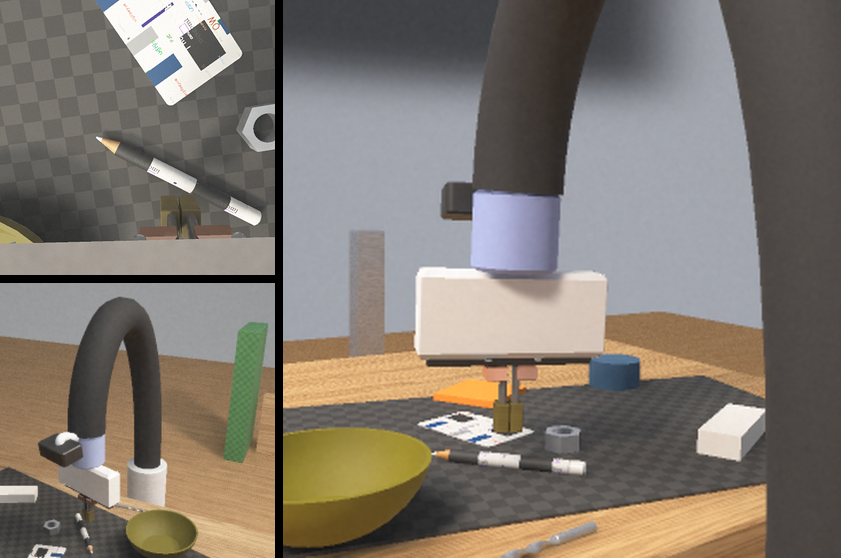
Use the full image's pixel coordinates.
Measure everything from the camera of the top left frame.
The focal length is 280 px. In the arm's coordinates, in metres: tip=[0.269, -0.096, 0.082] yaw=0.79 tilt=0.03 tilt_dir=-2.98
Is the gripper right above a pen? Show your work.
Pen: pixel (183, 180)
Going straight down, the gripper lands at: (175, 189)
Offset right in the picture ≈ 0.004 m
Offset up in the picture ≈ 0.008 m
Picture right, in the arm's axes = (cos(yaw), sin(yaw)) = (cos(0.79), sin(0.79)) = (0.704, 0.710)
Picture up, in the arm's axes = (-sin(yaw), cos(yaw)) = (-0.710, 0.704)
Move = offset right · picture right + offset up · picture up = 0.004 · (0.704, 0.710) + 0.008 · (-0.710, 0.704) = (-0.003, 0.008) m
Goal = tip + move = (0.269, -0.096) + (-0.003, 0.008) = (0.266, -0.088) m
Distance to move = √((-0.003)² + 0.008²) = 0.009 m
Lined up (within 0.02 m)? 0.009 < 0.02, so yes
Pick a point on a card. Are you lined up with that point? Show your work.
Card: pixel (173, 41)
Going straight down, the gripper lands at: (175, 189)
Offset right in the picture ≈ 0.001 m
Offset up in the picture ≈ 0.091 m
Picture right, in the arm's axes = (cos(yaw), sin(yaw)) = (cos(0.79), sin(0.79)) = (0.704, 0.710)
Picture up, in the arm's axes = (-sin(yaw), cos(yaw)) = (-0.710, 0.704)
Move = offset right · picture right + offset up · picture up = 0.001 · (0.704, 0.710) + 0.091 · (-0.710, 0.704) = (-0.064, 0.065) m
Goal = tip + move = (0.269, -0.096) + (-0.064, 0.065) = (0.205, -0.031) m
Distance to move = √((-0.064)² + 0.065²) = 0.091 m
Lined up (within 0.02 m)? 0.091 ≥ 0.02, so no
